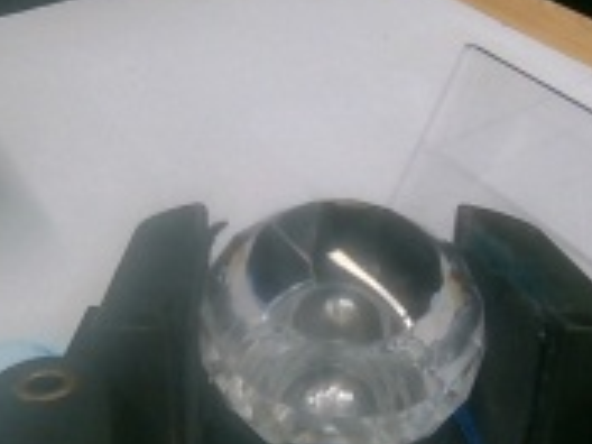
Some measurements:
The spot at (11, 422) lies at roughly six centimetres from the camera.
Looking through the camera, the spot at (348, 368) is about eight centimetres away.
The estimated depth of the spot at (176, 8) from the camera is fifty-one centimetres.
